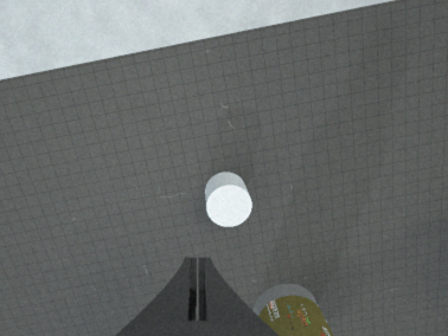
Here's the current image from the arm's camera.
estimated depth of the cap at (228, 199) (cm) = 22.7
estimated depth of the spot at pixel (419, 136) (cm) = 25.6
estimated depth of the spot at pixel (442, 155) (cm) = 26.2
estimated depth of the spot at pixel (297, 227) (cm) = 27.0
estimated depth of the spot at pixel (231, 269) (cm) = 27.6
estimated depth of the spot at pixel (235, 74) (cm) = 23.1
